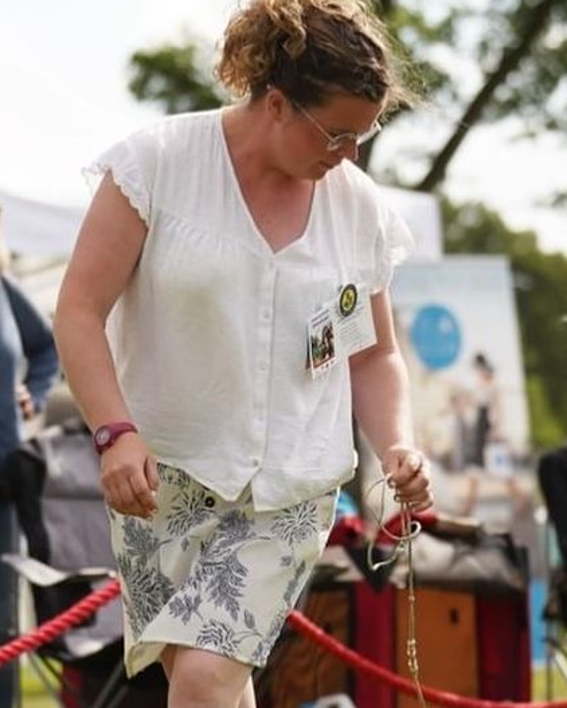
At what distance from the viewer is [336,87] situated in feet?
12.0

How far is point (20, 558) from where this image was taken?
22.1ft

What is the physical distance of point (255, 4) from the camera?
3.74 metres

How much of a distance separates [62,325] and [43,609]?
3.30m

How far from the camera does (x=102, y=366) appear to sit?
3.59 metres

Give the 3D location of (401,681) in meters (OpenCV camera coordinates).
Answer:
(0.34, 0.96, 6.13)

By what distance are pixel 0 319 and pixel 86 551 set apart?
36.9 inches

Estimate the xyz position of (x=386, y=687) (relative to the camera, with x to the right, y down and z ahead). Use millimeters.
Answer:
(342, 1110, 6974)

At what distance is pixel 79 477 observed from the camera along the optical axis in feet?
24.1

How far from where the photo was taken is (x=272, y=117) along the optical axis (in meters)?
3.71

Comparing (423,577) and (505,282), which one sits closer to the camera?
(423,577)

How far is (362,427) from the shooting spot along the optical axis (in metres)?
4.15

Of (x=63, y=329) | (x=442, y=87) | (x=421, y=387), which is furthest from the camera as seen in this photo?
(x=442, y=87)

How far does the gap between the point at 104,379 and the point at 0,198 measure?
6370mm

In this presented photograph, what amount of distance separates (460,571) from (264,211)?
12.0 feet

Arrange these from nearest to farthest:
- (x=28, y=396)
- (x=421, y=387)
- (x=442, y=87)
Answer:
(x=28, y=396)
(x=421, y=387)
(x=442, y=87)

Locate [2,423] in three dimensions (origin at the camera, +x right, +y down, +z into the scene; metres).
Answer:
(-0.89, 0.22, 6.72)

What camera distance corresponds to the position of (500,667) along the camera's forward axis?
734cm

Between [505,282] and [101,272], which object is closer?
[101,272]

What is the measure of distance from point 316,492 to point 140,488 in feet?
1.46

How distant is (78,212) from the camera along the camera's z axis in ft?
33.3

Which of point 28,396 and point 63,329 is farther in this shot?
point 28,396

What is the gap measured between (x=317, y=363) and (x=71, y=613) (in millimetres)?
2670
